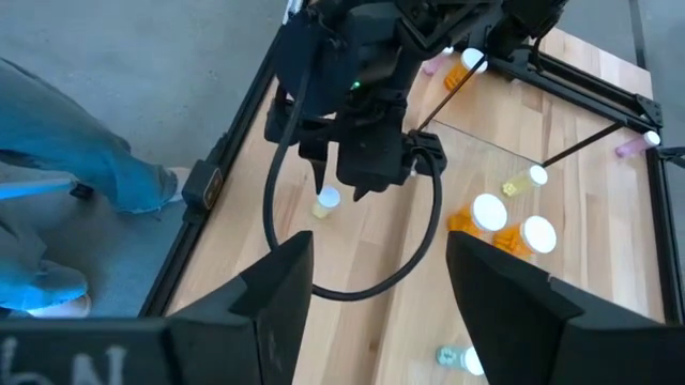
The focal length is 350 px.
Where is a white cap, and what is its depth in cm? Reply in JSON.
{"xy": [488, 210], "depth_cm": 40.6}
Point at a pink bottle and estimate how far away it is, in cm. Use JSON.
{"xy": [648, 140], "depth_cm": 61.2}
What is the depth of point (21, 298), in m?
0.69
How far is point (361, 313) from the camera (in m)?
0.44
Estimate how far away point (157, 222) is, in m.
1.16
